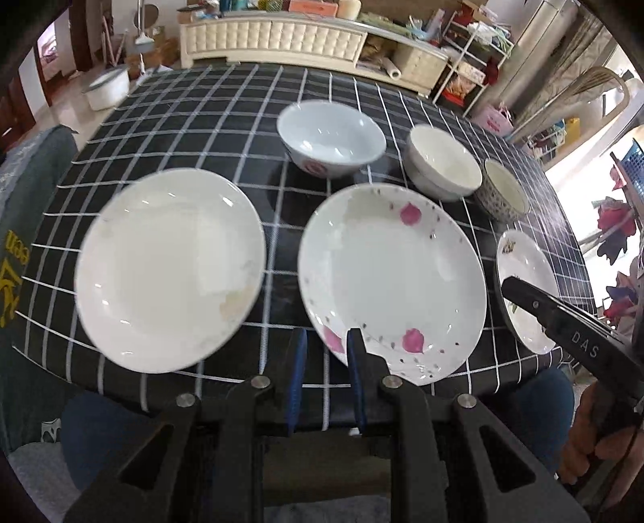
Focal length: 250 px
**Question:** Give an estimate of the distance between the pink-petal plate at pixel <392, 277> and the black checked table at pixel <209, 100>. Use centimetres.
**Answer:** 37.2 centimetres

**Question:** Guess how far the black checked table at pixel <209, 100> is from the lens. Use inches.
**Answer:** 11.4 inches

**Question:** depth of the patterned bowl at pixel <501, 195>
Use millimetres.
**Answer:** 257 millimetres

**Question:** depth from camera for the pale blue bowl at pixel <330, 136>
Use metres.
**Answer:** 0.261 metres

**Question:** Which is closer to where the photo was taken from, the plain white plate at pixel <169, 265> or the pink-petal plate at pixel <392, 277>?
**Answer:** the plain white plate

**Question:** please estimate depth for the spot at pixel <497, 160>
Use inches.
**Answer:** 16.5 inches

